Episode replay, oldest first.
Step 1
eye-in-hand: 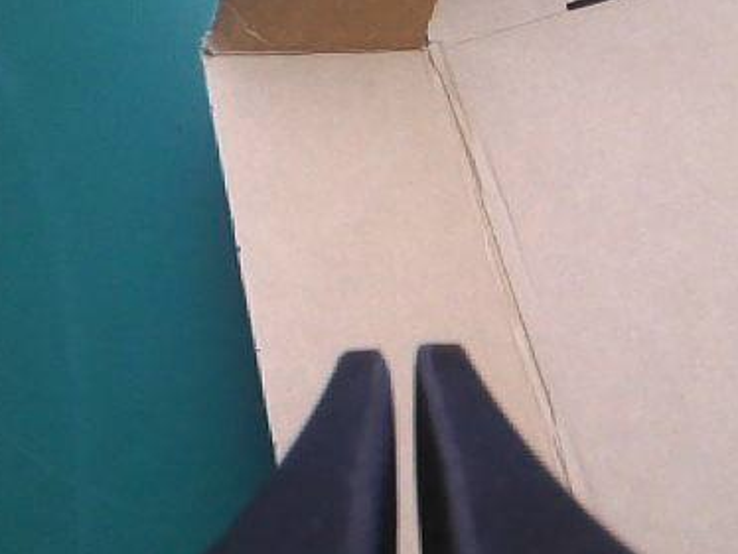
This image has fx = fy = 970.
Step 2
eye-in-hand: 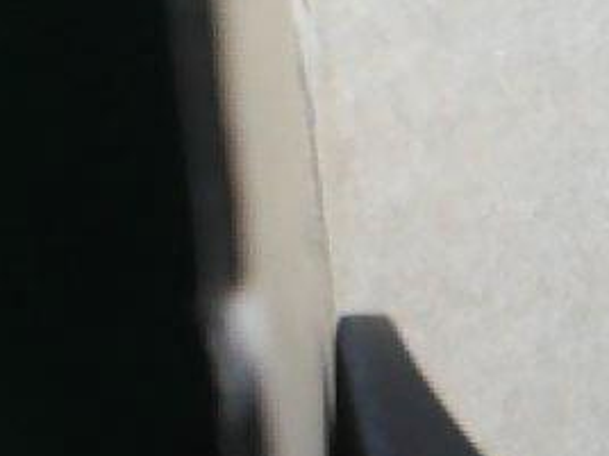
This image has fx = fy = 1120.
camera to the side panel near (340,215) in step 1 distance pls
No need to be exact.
15 inches.

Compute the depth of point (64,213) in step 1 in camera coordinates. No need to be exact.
16 inches from the camera.

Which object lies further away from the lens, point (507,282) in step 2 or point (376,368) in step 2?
Point (507,282) in step 2 sits farther back.

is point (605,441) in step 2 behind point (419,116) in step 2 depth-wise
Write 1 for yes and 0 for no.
1

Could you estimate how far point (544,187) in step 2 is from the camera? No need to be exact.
It's roughly 7 inches from the lens.

